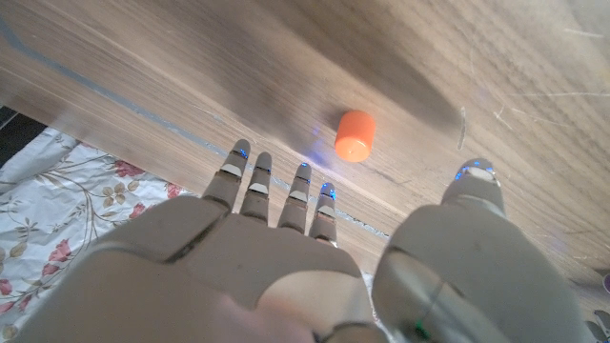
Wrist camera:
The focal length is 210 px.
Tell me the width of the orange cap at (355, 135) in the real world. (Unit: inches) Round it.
Probably around 1 inch.
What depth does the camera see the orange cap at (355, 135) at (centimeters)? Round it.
Roughly 14 centimeters.
